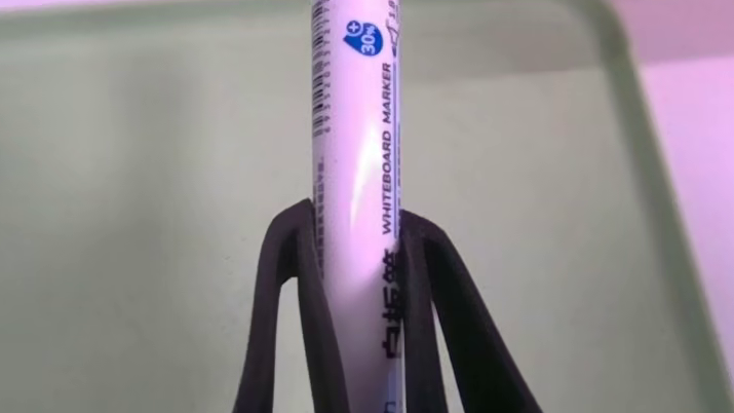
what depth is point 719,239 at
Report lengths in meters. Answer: 0.281 m
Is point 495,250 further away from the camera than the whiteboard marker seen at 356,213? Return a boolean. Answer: True
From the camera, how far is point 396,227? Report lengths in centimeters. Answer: 11.9 cm
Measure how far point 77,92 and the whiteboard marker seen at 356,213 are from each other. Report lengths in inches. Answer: 6.6 in
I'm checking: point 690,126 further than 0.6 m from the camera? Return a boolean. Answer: False
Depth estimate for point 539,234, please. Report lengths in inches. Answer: 10.3 in
